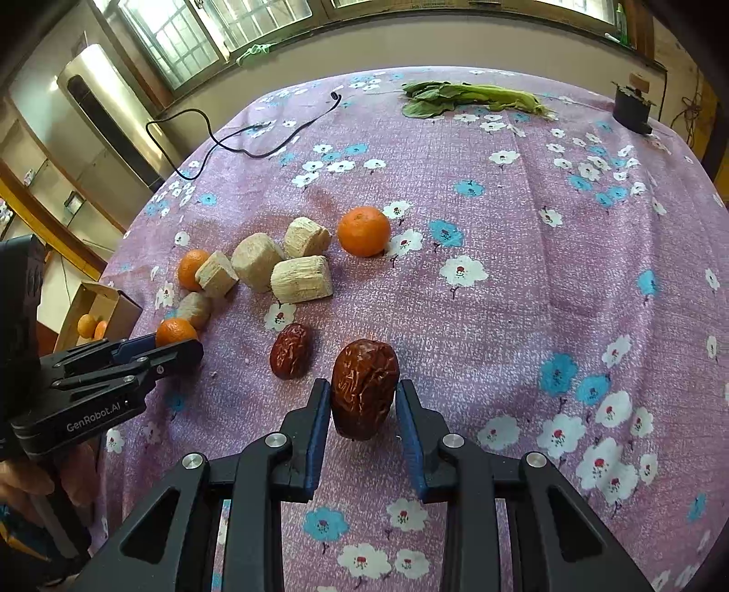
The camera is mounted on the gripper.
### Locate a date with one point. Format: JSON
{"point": [363, 388]}

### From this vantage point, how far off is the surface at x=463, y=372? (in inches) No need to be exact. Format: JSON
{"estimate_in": 5}

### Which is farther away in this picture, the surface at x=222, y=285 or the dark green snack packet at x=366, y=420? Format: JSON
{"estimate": null}

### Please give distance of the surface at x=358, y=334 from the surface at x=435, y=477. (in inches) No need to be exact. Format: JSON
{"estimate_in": 4}

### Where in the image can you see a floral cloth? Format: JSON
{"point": [524, 273]}

